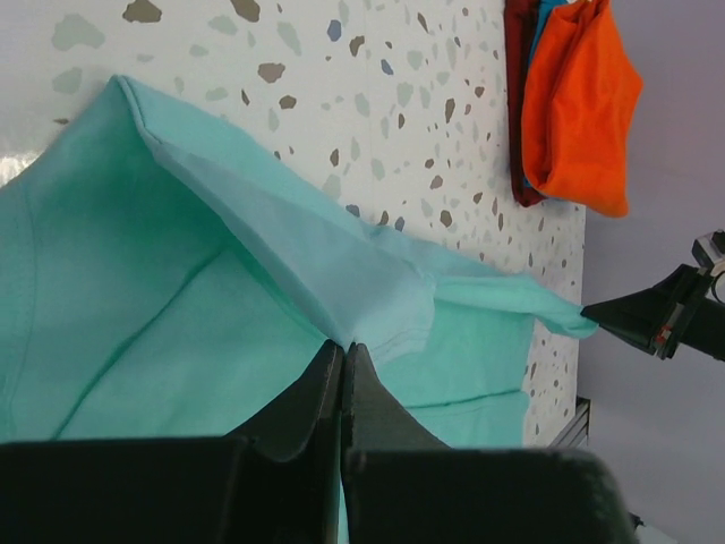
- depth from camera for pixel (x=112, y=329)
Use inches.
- I'd say 9.0 inches.
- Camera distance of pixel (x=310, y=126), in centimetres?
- It's 30.2 centimetres away.
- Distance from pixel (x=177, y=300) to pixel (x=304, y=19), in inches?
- About 7.8 inches.
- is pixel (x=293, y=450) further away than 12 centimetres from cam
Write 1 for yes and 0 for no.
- 0
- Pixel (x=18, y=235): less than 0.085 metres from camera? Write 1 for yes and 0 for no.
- 0
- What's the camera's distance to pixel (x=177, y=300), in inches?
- Estimated at 9.8 inches.
